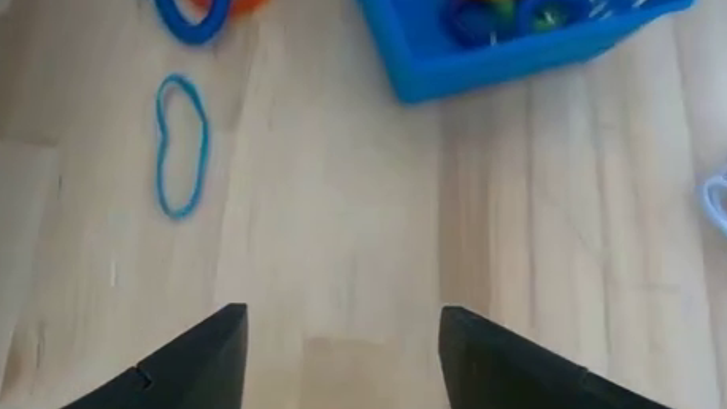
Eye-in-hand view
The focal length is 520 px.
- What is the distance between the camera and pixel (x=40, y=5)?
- Approx. 0.281 m.
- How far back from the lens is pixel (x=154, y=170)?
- Approx. 0.260 m.
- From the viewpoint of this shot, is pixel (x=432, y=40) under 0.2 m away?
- No.
